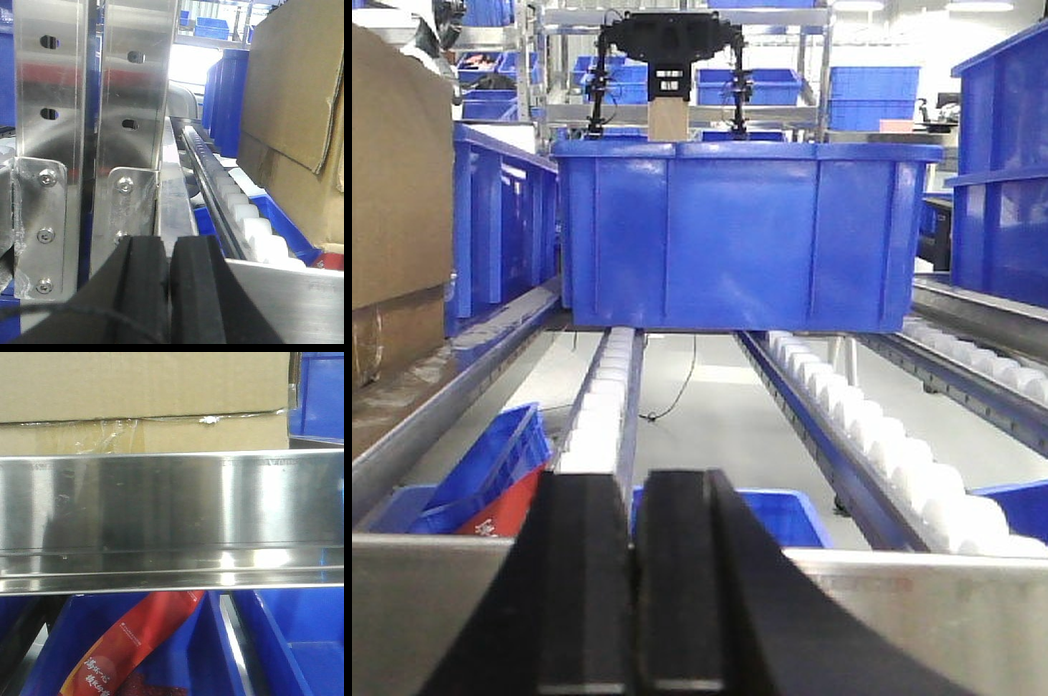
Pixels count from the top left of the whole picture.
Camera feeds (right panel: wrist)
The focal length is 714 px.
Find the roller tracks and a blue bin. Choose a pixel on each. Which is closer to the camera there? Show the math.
Roller tracks: at (603, 394), depth ~ 42.2 cm
Blue bin: at (741, 218), depth ~ 65.5 cm
Comparison: 42.2 < 65.5
Closer to the camera: roller tracks
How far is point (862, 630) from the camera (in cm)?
7.4
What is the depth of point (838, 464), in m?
0.40
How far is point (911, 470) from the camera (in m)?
0.34
